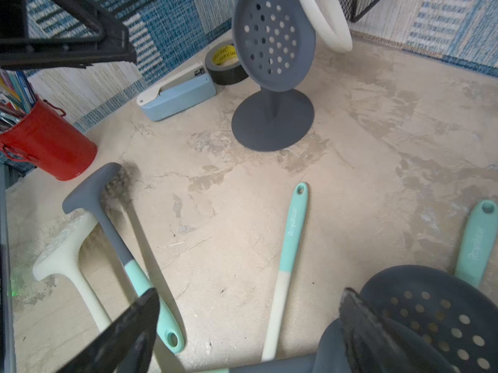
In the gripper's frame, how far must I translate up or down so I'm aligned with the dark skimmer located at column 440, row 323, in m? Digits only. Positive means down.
+0.076
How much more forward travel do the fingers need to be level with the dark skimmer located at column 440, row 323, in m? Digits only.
0.040
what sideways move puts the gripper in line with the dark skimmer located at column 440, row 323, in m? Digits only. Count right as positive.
+0.148
